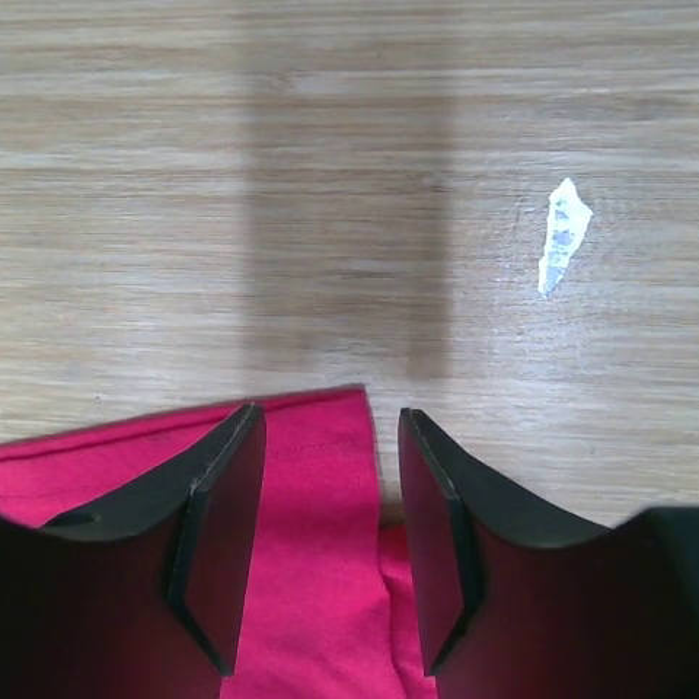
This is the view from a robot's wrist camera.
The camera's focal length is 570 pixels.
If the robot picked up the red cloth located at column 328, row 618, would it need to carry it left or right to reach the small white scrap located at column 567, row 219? right
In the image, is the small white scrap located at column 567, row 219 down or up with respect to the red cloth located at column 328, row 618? up
